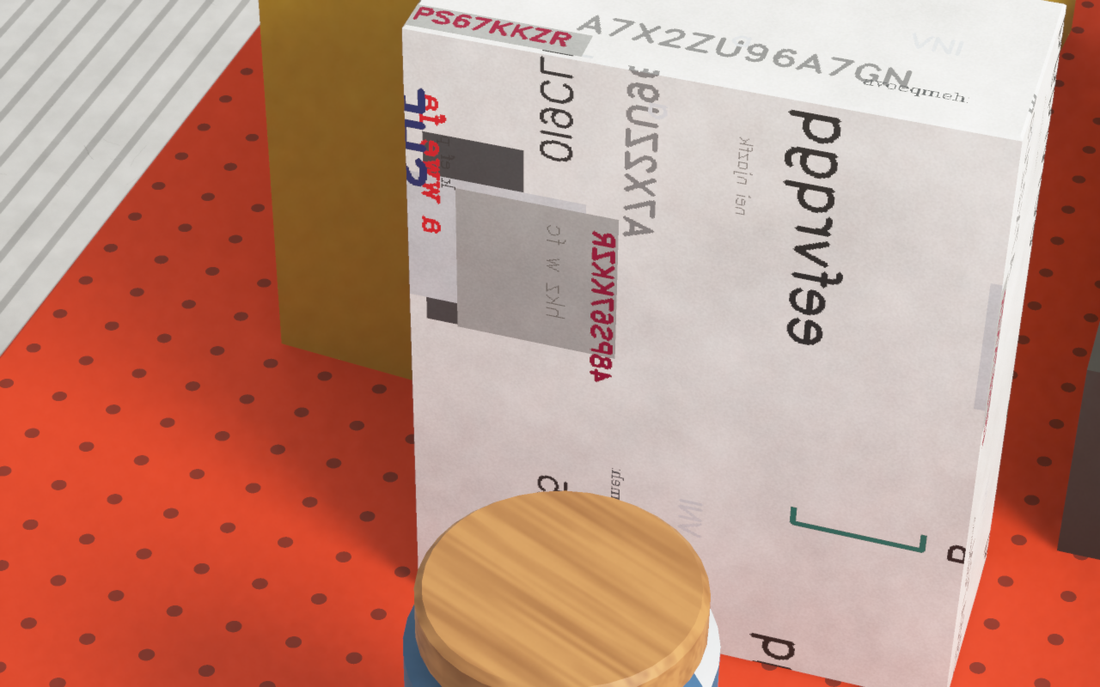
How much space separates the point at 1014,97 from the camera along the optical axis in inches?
28.94

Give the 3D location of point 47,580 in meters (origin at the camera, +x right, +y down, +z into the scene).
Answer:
(-0.157, 0.074, 0.892)

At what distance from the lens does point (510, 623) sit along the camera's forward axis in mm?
702

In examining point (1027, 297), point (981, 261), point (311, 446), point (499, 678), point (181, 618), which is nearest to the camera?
point (499, 678)

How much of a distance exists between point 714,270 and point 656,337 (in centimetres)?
3.2

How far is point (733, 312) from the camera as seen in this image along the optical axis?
78.5cm

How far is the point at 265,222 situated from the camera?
3.398 ft

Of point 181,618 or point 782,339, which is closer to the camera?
point 782,339

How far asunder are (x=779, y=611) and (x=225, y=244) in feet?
0.919

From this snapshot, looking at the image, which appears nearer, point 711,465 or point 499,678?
point 499,678

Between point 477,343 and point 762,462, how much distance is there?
0.291 ft

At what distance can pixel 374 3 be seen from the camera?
87.6cm

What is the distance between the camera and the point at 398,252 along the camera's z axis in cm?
93.5

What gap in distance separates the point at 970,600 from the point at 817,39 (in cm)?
20.6

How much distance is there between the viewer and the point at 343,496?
3.028 feet

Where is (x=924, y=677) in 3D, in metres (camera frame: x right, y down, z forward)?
(0.111, 0.099, 0.848)

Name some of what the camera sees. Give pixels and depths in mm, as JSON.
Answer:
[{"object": "box", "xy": [735, 291], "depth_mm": 780}]

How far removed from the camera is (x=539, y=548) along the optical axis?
723 mm
